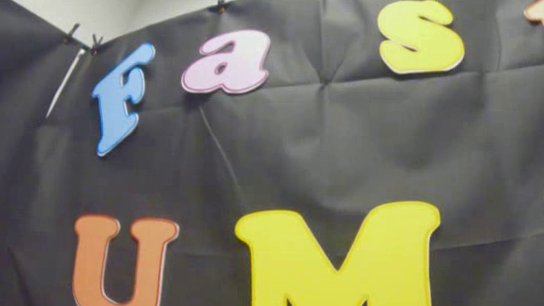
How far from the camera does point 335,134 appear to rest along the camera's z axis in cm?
60.4

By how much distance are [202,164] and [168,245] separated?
0.20m

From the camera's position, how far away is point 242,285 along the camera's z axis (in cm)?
53.1

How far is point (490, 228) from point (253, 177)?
433 mm

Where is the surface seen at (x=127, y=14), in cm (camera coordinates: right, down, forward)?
(-93.3, -96.9, 173.1)

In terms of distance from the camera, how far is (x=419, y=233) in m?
0.47

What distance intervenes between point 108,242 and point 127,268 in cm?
9.0

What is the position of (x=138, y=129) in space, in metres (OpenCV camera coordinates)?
(-0.345, -0.072, 0.790)

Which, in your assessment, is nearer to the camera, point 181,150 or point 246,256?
point 246,256

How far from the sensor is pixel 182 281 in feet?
1.85

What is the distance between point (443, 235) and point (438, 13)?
0.59 m

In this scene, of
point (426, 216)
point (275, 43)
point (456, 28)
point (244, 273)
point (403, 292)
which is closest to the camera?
point (403, 292)

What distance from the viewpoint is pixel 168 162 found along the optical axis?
0.70 m

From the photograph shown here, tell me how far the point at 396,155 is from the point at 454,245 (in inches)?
8.09

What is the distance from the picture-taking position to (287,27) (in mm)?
802

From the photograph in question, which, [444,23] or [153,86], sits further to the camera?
[153,86]

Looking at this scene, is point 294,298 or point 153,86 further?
point 153,86

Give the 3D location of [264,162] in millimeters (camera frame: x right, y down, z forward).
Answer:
(-14, 20, 624)

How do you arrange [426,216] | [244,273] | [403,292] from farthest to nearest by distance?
[244,273] > [426,216] > [403,292]

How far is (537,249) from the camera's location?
1.204 feet

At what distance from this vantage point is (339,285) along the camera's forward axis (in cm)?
47.2

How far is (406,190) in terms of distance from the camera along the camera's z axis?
20.00 inches

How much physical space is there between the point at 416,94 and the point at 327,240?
0.36 metres
